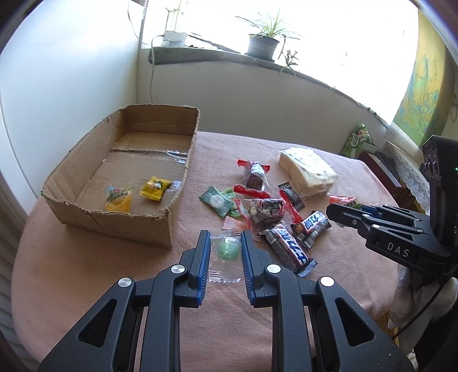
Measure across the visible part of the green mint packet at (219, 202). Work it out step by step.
Actual size ≈ 4.1 cm
Opposite edges: (206, 191), (229, 210)
Size in pixels = √((229 - 206)² + (210 - 191)²) = 30 px
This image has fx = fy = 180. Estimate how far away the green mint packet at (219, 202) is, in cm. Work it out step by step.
Distance from the camera = focal length · actual size / size in pixels = 180 · 4.1 / 30 = 24.6 cm
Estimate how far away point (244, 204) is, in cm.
21.6
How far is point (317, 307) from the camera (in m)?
0.058
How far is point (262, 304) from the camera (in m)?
0.065
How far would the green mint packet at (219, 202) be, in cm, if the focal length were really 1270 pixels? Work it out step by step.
Distance from the camera = focal length · actual size / size in pixels = 1270 · 4.1 / 30 = 173.6 cm
